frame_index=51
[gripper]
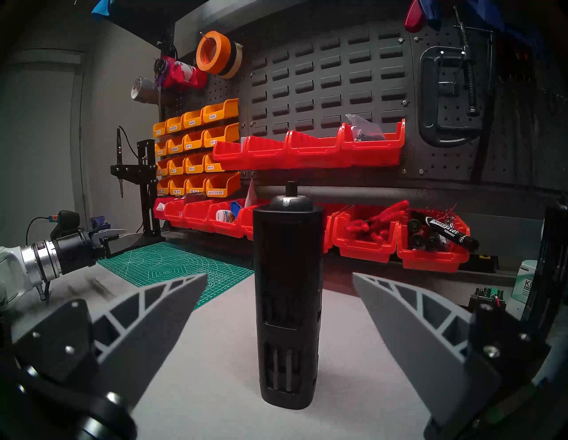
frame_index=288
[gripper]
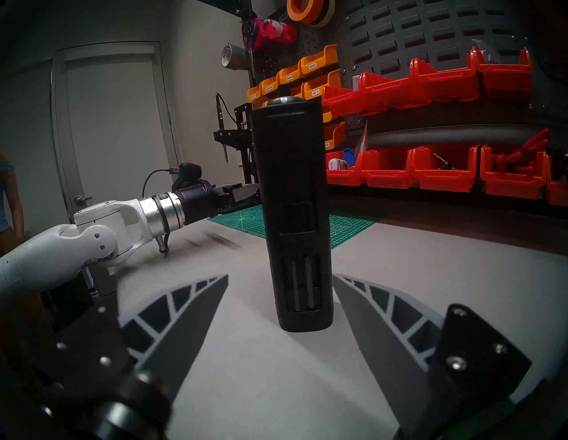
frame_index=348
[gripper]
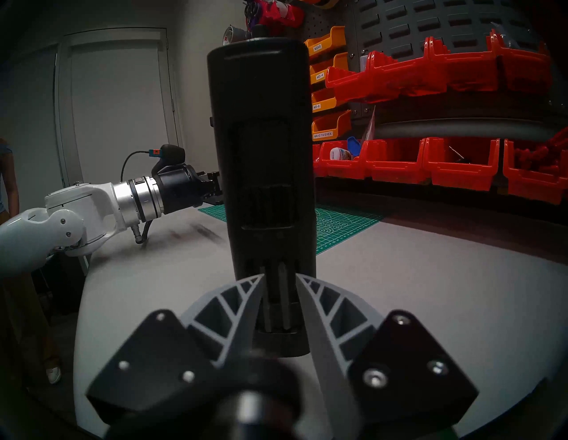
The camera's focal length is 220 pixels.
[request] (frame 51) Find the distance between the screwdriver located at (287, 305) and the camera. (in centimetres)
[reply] Around 17.1 centimeters.
